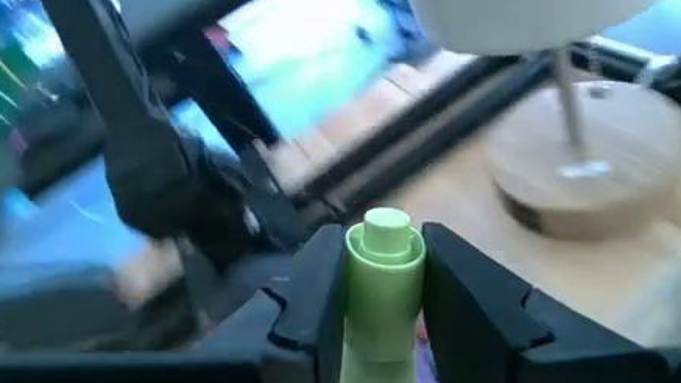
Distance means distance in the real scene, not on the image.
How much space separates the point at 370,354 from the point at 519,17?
0.619 ft

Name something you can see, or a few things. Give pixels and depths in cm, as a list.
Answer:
- green marker (379,285): 9.3 cm

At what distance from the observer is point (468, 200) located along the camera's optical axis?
16.58 inches

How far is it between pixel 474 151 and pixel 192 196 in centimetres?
24.7

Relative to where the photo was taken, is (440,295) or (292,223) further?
(292,223)

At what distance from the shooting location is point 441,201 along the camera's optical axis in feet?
1.419

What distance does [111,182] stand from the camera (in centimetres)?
37.4

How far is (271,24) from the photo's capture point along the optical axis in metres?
3.111

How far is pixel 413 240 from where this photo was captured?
0.098 metres

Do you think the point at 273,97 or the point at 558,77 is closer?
the point at 558,77

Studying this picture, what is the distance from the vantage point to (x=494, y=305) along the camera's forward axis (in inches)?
2.76

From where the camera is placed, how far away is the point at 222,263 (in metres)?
0.436

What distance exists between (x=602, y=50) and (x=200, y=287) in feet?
1.370

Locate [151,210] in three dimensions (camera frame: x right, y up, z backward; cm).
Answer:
(-14.3, -1.4, -38.3)

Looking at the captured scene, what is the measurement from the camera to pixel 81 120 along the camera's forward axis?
747mm

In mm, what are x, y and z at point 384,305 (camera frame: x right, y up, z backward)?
(8, -21, -94)

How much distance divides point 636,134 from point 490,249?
0.131m

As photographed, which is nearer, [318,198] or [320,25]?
[318,198]
